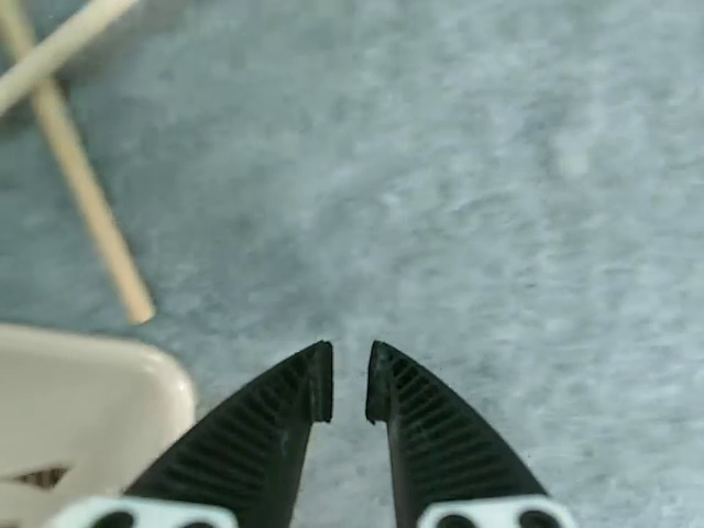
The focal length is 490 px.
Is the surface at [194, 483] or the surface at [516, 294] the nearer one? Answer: The surface at [194, 483]
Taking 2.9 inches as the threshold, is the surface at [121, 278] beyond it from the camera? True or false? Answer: True
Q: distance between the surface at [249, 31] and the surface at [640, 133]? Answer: 4.0 inches
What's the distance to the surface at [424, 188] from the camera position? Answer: 5.2 inches
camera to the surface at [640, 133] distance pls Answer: 4.9 inches
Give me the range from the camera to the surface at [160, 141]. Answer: 5.3 inches
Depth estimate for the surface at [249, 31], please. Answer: 4.9 inches
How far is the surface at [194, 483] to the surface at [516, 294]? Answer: 3.8 inches
